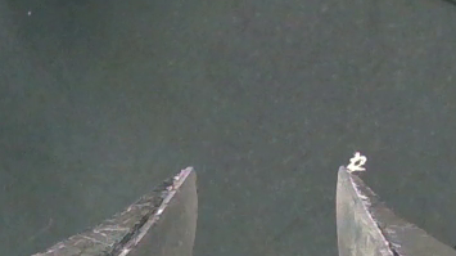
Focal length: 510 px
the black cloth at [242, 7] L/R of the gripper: left
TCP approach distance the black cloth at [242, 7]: 0.22 m
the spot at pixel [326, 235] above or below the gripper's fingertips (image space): below
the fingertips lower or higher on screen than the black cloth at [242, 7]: lower
